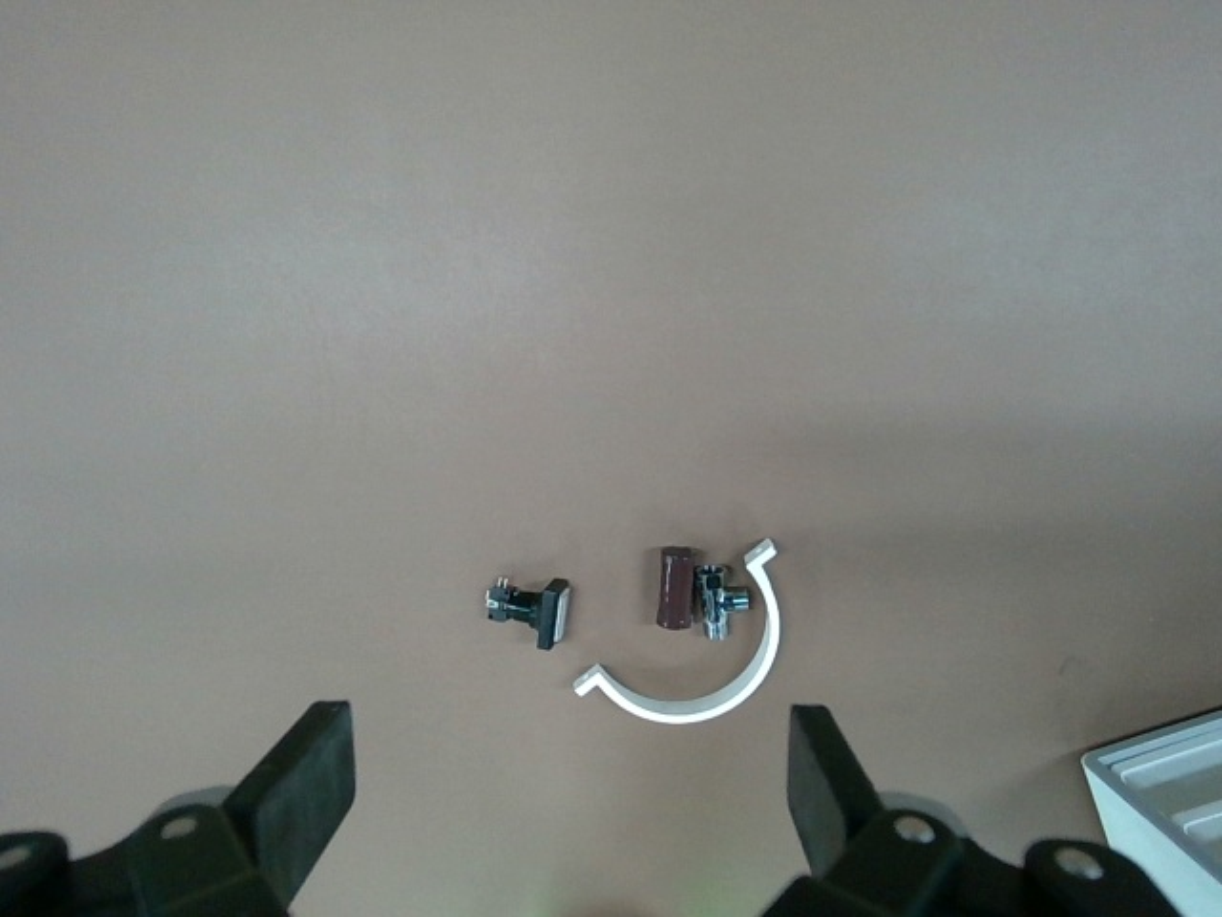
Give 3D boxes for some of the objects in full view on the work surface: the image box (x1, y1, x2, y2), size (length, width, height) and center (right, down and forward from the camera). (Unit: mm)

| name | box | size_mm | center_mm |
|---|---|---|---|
| black metal connector | [485, 577, 571, 650] | [64, 52, 31] | [-67, 116, 593] |
| dark brown cylinder | [657, 546, 697, 630] | [63, 26, 26] | [53, 100, 587] |
| black metal connector | [695, 565, 750, 642] | [59, 37, 18] | [90, 111, 592] |

